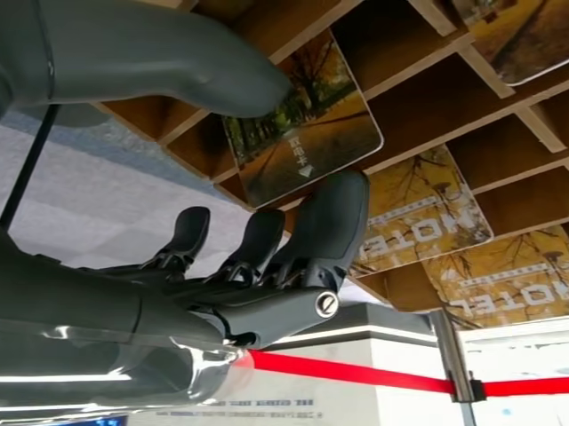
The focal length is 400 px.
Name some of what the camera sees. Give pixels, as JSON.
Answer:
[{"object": "rack", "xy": [454, 53]}]

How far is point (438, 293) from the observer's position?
20.7 centimetres

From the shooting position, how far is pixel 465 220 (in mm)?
151

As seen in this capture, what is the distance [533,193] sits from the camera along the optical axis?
165 mm

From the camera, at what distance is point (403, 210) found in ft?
0.54

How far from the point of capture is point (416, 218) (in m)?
0.16

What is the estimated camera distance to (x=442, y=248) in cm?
15.5

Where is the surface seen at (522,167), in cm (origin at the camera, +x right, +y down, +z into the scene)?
(8.4, -1.6, 14.5)

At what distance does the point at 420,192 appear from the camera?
6.30 inches

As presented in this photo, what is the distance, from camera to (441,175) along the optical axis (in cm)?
15.5
